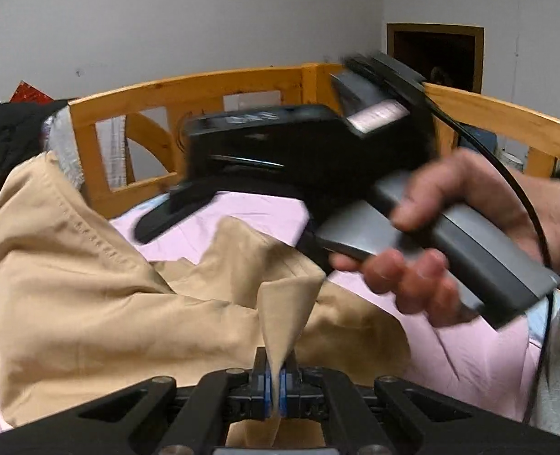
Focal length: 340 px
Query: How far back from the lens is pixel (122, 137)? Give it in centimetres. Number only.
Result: 94.7
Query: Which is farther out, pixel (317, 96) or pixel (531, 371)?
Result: pixel (317, 96)
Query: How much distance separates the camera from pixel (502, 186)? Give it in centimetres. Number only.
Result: 14.4
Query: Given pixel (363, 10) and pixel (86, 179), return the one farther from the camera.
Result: pixel (363, 10)
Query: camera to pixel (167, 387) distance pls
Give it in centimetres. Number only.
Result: 8.4
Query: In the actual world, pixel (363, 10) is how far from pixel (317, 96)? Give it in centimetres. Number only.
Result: 242.8
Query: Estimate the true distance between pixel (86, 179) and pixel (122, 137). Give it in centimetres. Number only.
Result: 42.6
